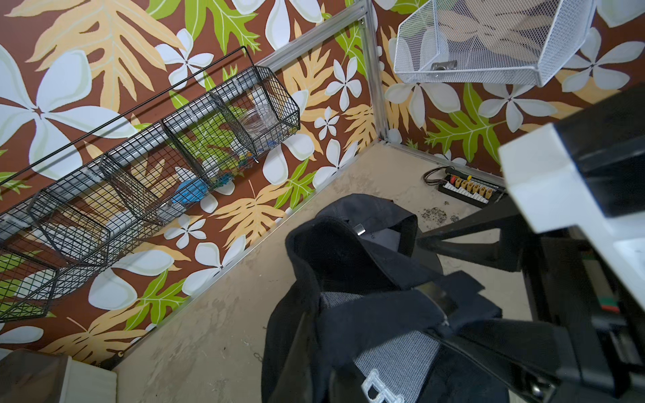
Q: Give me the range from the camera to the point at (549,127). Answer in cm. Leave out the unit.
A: 8.8
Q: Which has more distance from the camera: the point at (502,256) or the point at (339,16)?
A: point at (339,16)
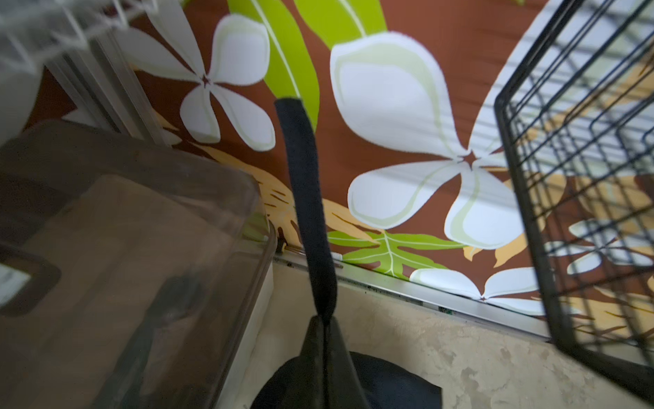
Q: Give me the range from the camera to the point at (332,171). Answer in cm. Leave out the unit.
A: 24.0
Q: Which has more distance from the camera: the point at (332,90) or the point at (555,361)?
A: point at (555,361)
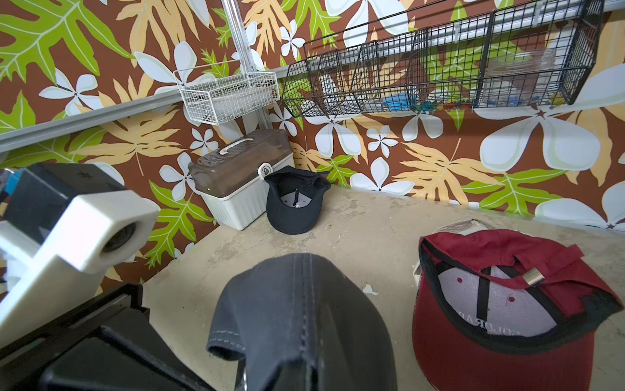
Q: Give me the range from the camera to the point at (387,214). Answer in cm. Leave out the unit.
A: 63.1
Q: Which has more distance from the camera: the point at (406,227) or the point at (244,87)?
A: point at (244,87)
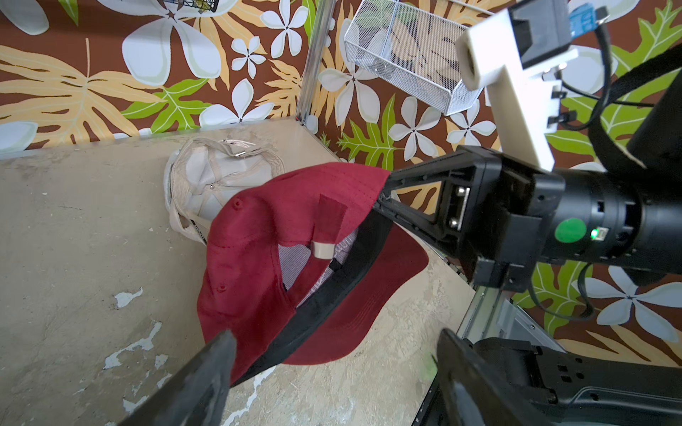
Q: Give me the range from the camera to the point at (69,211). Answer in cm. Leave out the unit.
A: 37.5
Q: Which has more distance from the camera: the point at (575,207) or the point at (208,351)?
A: point at (575,207)
